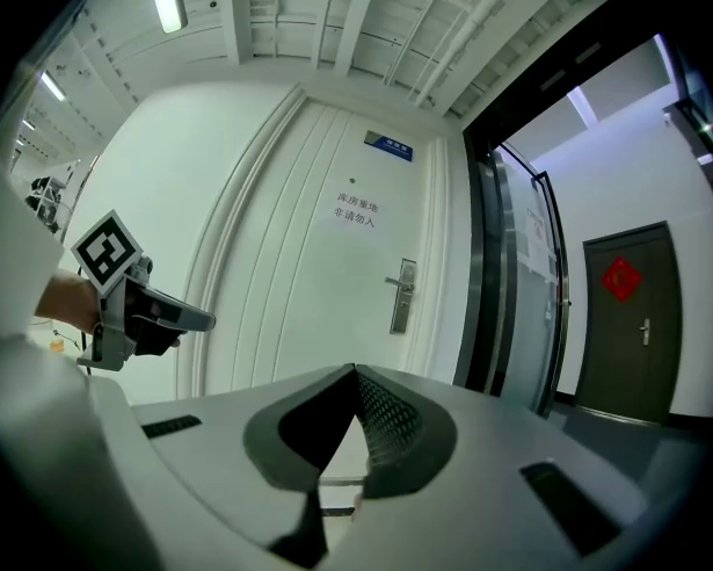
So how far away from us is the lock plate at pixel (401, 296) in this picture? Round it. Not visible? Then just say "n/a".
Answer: Close to 76 cm.
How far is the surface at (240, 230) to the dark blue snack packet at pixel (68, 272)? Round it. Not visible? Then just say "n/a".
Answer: n/a
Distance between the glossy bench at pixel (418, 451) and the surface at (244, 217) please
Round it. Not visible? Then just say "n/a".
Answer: n/a
